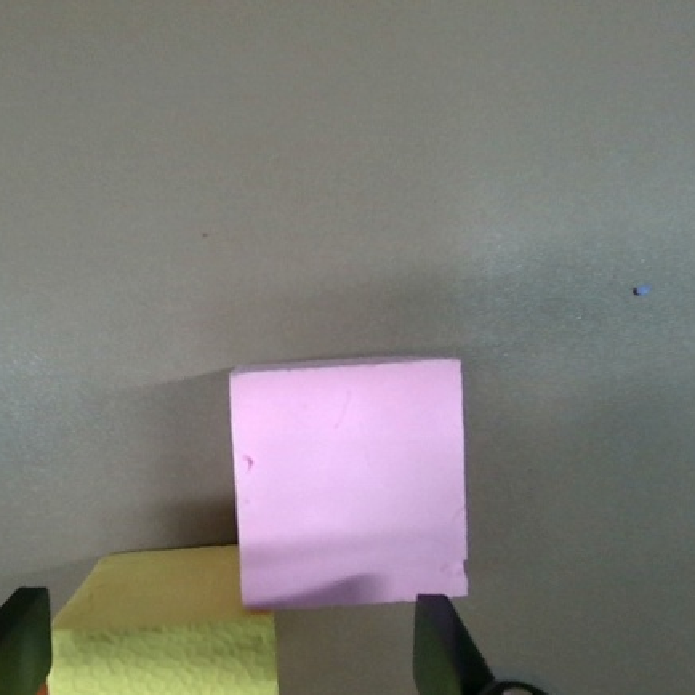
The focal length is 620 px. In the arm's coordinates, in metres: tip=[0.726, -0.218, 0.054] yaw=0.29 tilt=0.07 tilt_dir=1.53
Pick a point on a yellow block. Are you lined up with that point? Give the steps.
Yellow block: pixel (168, 663)
Where the gripper would land: (233, 625)
Offset right in the image ≈ -0.017 m
Offset up in the image ≈ -0.008 m
Image right, in the arm's axes = (cos(yaw), sin(yaw)) = (cos(0.29), sin(0.29)) = (0.958, 0.286)
Image up, in the arm's axes = (-sin(yaw), cos(yaw)) = (-0.286, 0.958)
Move = offset right · image right + offset up · image up = -0.017 · (0.958, 0.286) + (-0.008) · (-0.286, 0.958) = (-0.014, -0.013) m
Target = tip + move = (0.726, -0.218) + (-0.014, -0.013) = (0.712, -0.231) m
Distance to move = √((-0.014)² + (-0.013)²) = 0.019 m
Lined up (within 0.02 m)? 0.019 < 0.02, so yes
